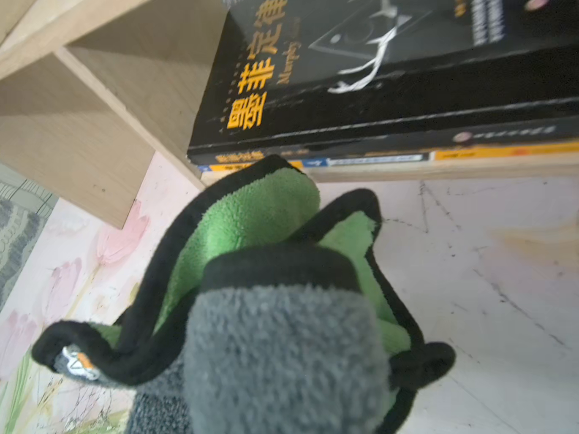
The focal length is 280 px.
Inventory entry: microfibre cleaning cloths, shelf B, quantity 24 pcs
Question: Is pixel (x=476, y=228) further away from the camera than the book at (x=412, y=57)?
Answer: yes

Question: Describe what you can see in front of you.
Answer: A grey and green cloth with black edging is bunched up in the foreground, close to the camera. Behind it, a black book with yellow Chinese characters on its cover lies in a light wooden shelf unit. The shelf unit stands on a pale surface with pink floral patterns.

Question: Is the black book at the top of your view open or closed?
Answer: The black book is closed.

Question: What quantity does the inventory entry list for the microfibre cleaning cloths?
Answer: 24 pcs

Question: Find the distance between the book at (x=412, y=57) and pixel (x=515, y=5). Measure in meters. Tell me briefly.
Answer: The distance is about 0.048 m.

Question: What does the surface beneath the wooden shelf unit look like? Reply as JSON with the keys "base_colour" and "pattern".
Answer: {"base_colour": "white", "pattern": "pink flowers"}

